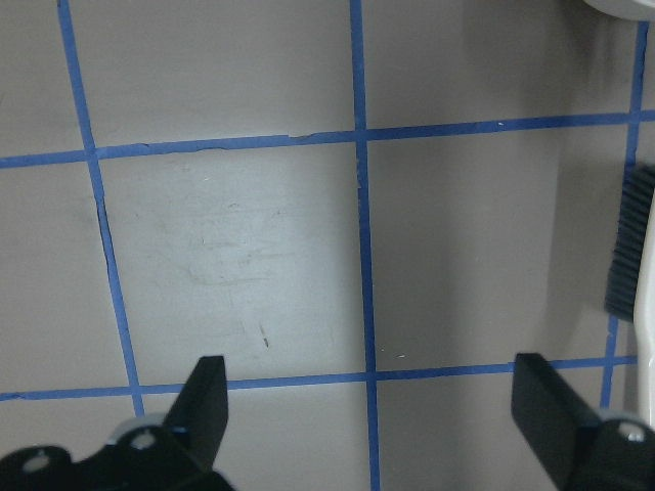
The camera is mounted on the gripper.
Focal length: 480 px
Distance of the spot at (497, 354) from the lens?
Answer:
It's roughly 47.7cm from the lens.
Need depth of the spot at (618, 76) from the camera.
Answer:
Estimated at 40.9cm.
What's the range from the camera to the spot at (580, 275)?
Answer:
45.6cm, roughly.
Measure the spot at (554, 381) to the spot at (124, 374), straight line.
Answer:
Roughly 45.6cm in a straight line.
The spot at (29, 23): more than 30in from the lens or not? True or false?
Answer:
false
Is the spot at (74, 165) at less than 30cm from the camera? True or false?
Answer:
false
